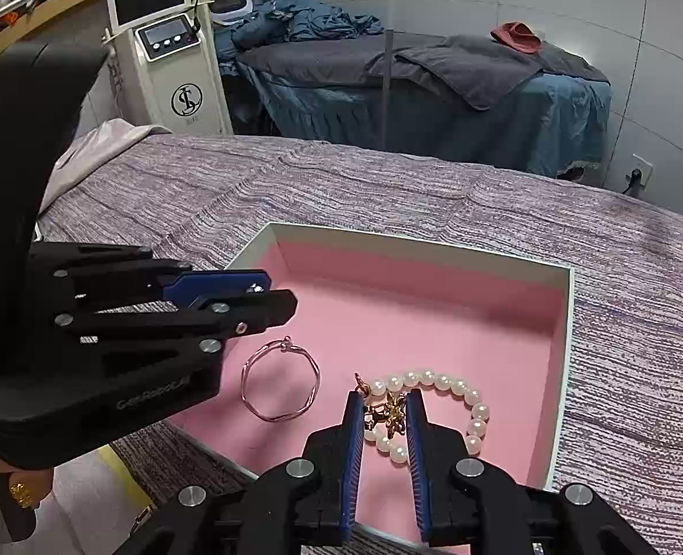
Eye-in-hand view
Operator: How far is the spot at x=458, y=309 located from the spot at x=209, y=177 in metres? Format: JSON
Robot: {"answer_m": 0.357}
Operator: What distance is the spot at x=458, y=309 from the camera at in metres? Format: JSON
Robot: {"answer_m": 0.214}
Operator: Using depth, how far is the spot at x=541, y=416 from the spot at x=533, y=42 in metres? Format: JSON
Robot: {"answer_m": 0.826}
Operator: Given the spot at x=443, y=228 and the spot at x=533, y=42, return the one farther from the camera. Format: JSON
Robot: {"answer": "spot at x=533, y=42"}
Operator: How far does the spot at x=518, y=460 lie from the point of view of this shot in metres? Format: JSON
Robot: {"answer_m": 0.139}
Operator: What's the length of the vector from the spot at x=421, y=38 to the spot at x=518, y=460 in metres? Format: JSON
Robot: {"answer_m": 1.670}
